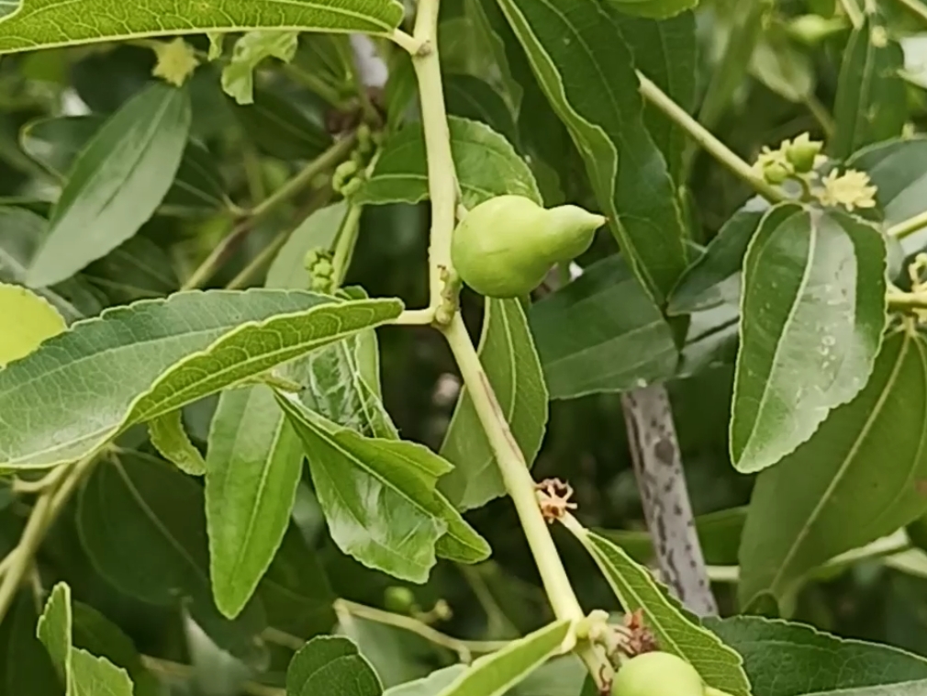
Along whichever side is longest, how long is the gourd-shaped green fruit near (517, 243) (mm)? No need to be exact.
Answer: 13 mm
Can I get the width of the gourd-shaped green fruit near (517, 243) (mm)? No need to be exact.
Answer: 8 mm
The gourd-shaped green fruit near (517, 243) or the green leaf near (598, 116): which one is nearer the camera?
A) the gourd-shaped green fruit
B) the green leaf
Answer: A
